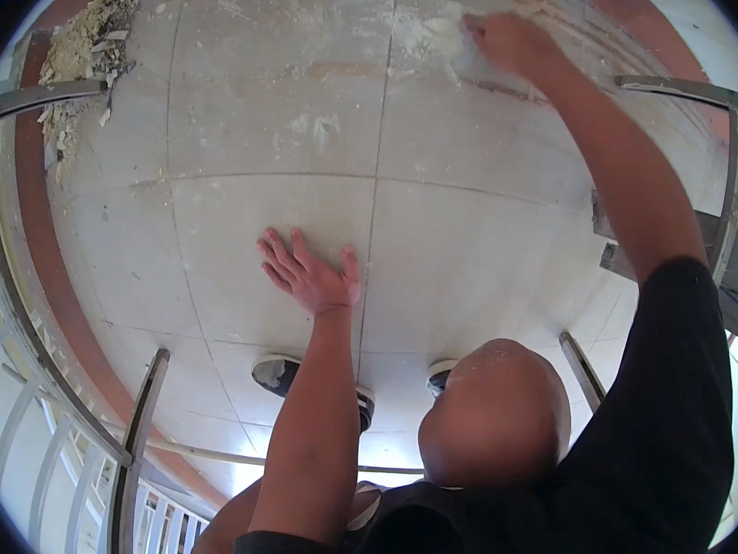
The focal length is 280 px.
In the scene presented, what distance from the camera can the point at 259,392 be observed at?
536 millimetres

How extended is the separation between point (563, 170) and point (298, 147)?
1.269 ft

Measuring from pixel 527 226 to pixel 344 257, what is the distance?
0.289 meters

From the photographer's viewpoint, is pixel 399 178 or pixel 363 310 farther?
pixel 363 310

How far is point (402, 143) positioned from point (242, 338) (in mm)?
412

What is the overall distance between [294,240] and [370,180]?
0.126m

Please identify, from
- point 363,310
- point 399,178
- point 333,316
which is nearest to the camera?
point 399,178

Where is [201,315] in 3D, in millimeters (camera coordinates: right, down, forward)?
(-301, 67, 441)

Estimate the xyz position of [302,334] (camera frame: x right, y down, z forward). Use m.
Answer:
(-0.113, 0.096, 0.462)

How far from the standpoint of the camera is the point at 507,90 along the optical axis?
11.26 inches

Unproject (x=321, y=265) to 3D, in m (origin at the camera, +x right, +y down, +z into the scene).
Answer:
(-0.062, -0.015, 0.366)

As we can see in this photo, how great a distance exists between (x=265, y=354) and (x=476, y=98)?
1.754 ft

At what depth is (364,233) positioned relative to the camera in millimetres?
384

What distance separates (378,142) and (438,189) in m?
0.102

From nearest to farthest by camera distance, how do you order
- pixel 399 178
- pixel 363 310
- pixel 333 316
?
pixel 399 178 → pixel 333 316 → pixel 363 310

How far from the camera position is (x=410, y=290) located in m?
0.436

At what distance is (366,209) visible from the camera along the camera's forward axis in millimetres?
367

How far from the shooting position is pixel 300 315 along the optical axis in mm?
439

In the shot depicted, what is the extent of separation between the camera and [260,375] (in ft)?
1.495

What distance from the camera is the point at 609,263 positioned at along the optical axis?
32.8cm

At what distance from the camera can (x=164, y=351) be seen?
1.538 ft

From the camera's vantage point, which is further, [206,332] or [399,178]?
[206,332]
